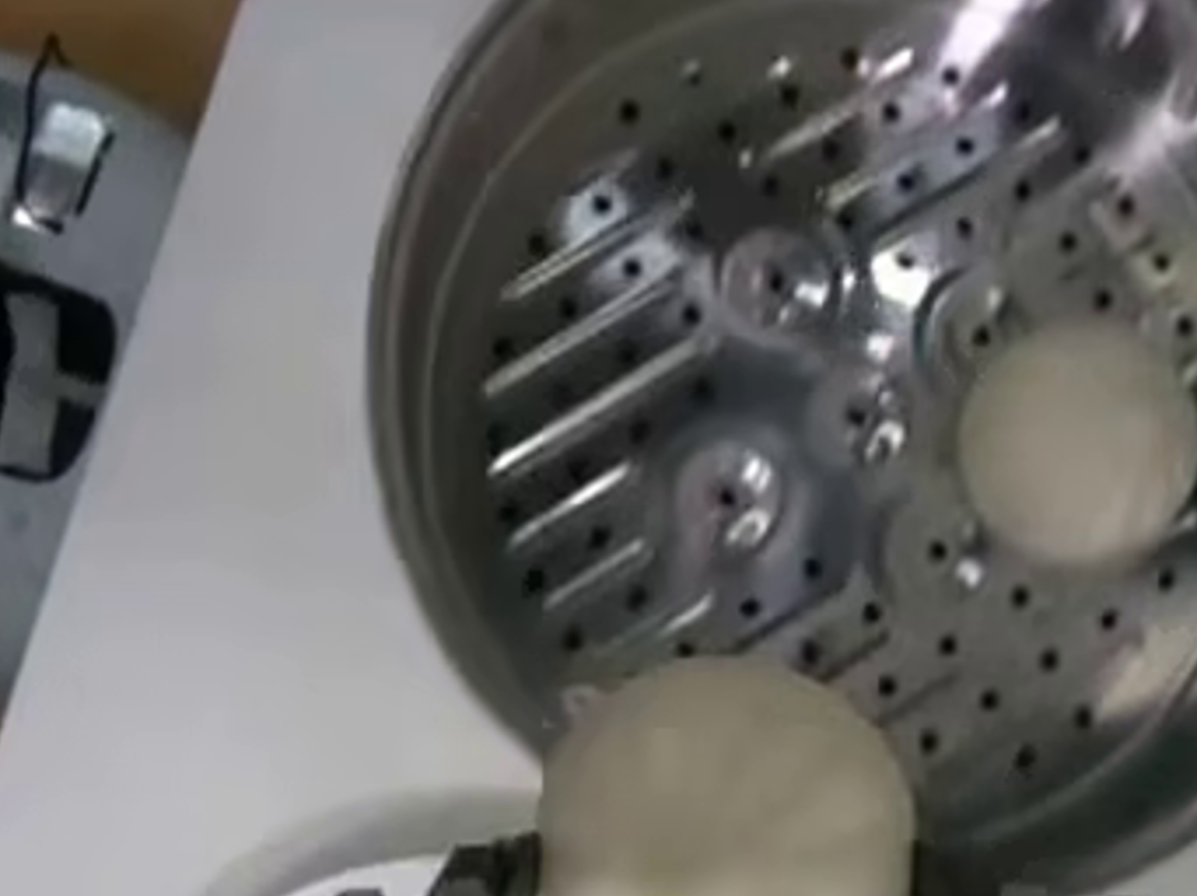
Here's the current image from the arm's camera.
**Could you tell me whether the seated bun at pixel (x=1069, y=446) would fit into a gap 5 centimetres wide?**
Nope.

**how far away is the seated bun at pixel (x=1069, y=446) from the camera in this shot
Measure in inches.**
13.8 inches.

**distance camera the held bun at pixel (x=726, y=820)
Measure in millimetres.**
217 millimetres.

